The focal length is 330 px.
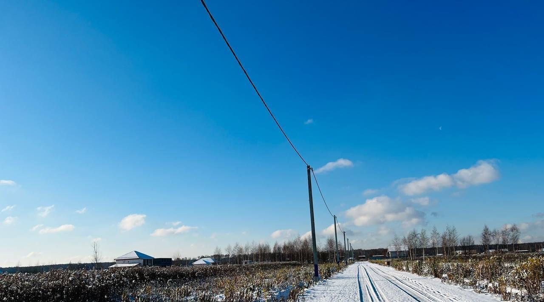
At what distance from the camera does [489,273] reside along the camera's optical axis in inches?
543

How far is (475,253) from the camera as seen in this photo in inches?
2968

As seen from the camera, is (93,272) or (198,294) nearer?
(198,294)

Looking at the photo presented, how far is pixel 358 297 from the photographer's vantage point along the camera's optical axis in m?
12.0

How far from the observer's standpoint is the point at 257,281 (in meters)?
16.3

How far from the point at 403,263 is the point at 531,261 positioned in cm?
2615

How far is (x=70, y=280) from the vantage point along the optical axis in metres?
14.4

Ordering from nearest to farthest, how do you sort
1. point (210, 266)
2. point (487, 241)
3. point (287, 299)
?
point (287, 299) < point (210, 266) < point (487, 241)

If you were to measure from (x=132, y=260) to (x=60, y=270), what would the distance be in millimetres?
52889

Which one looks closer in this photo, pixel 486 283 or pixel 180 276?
pixel 486 283

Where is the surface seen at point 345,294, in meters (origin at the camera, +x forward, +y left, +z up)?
(13.26, -2.97, -5.75)

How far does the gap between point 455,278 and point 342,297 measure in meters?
7.03

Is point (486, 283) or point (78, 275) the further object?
point (78, 275)

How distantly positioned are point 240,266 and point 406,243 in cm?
4710

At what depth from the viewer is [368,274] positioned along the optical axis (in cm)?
2748

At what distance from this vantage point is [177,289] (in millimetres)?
14805

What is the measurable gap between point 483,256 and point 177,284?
47086 mm

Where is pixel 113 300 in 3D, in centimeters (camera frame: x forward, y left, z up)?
(1498, 722, -677)

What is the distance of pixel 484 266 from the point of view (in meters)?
14.2

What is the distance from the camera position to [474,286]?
1345cm

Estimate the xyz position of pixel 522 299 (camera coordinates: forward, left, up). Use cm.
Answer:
(978, -742, -439)

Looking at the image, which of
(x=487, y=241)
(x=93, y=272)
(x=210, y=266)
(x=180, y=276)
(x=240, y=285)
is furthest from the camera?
(x=487, y=241)

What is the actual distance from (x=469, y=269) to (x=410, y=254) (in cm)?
5987
